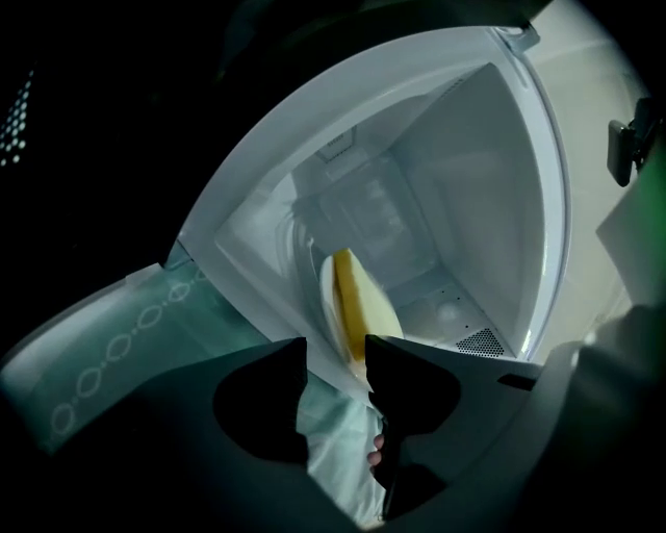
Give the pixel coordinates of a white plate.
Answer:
(331, 312)

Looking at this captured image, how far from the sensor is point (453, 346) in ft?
0.584

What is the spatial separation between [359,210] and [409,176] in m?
0.112

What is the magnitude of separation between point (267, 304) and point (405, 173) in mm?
295

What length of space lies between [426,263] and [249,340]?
1.134 ft

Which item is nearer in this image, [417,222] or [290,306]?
[290,306]

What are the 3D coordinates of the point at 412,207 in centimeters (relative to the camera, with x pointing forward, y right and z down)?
(27.8, 15.4, -10.6)

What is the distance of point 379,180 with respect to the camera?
26.8cm

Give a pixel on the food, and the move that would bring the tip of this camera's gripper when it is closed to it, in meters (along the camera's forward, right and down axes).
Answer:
(357, 302), offset (0.007, 0.010, -0.022)

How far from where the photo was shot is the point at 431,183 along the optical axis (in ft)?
0.674

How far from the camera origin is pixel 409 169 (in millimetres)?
229

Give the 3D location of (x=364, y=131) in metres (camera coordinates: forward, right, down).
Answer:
(0.155, 0.037, -0.158)

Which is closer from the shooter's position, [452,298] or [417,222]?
[452,298]

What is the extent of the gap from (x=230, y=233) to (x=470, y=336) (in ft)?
0.977

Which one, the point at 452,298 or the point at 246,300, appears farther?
the point at 452,298

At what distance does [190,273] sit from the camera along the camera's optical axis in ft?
0.290

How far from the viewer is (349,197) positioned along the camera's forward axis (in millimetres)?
288

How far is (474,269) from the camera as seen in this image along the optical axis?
0.650 feet

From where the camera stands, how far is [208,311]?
9.1 centimetres
